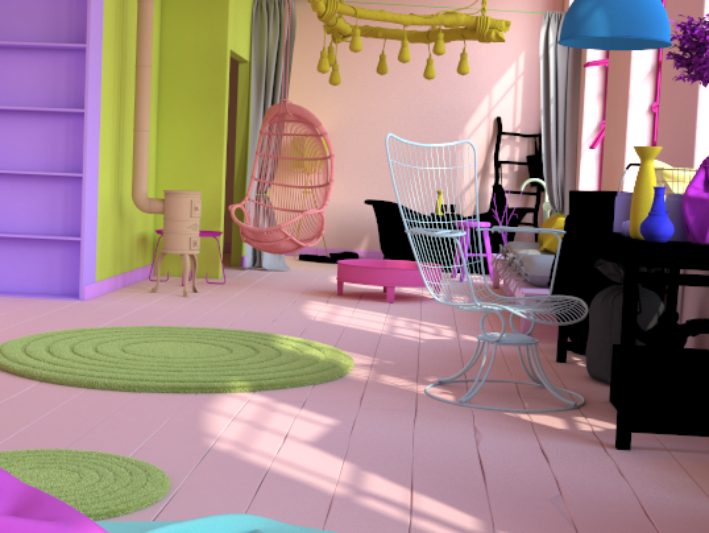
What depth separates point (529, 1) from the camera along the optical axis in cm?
1357

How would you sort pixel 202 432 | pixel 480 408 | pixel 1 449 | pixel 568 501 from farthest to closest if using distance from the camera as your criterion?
pixel 480 408, pixel 202 432, pixel 1 449, pixel 568 501

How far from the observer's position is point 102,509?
3.42 meters

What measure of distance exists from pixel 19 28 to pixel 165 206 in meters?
1.74

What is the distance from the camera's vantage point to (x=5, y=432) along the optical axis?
442 centimetres

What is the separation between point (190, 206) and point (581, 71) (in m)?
4.55

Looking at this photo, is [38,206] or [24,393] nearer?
[24,393]

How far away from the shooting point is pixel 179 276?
424 inches

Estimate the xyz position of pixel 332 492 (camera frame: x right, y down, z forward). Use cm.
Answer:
(-7, 74, 381)

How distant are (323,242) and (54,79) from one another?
5653 millimetres

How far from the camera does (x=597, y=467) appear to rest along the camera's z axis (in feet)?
14.1

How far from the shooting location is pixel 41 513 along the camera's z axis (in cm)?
249

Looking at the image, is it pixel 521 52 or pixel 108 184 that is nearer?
pixel 108 184

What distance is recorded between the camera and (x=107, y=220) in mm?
9156

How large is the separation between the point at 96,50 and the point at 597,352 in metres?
4.55

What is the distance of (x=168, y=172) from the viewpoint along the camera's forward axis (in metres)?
10.7

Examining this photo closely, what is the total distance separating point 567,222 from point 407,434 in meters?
2.29

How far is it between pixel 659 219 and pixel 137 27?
566cm

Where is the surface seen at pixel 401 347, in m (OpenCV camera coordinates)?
(0.28, 0.49, 7.03)

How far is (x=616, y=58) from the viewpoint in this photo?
9498 mm

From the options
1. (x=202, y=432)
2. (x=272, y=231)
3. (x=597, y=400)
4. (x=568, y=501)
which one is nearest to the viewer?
(x=568, y=501)

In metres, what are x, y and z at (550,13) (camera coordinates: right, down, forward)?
(1.97, -2.54, 11.78)

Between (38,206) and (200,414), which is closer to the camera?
(200,414)
